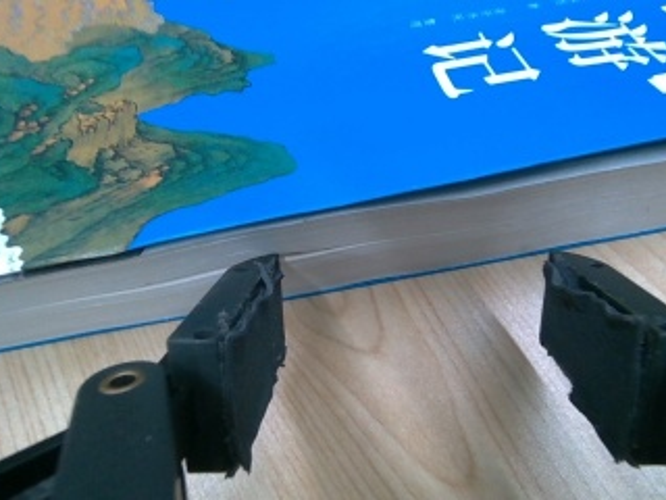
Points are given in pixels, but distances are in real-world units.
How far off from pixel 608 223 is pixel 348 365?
6.9 centimetres

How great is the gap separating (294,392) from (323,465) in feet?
0.058

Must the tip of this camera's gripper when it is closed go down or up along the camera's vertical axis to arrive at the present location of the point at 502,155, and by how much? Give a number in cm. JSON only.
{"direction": "up", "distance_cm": 2.4}

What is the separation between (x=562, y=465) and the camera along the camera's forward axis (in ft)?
0.317

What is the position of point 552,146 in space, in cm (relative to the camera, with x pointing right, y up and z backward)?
(4.8, 2.2, -9.4)

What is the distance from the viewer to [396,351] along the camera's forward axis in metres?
0.112

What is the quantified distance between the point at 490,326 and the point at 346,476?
0.050m

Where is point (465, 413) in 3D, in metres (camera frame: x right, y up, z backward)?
(0.031, -0.038, -0.104)

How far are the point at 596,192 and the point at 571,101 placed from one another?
2.3 centimetres

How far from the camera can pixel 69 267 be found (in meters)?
0.085

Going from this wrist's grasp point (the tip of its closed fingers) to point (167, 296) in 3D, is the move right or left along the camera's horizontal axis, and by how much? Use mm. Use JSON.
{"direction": "left", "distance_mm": 53}

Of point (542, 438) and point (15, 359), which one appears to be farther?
point (15, 359)

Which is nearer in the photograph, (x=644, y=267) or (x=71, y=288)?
(x=71, y=288)

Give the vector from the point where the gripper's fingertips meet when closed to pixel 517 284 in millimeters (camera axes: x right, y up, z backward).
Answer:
(29, -3, -5)

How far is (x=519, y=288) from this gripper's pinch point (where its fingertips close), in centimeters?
3.0

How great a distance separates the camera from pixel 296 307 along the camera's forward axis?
0.120 metres

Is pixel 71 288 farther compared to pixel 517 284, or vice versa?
pixel 517 284

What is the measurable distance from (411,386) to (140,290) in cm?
6.4

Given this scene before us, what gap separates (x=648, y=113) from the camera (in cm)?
9.6

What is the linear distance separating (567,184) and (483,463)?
6.5cm

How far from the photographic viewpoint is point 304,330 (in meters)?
0.117

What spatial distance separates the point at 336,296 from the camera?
0.120 metres

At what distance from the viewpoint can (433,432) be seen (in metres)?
0.103

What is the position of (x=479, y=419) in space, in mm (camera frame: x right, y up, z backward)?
(34, -40, -103)

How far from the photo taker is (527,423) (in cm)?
10.1
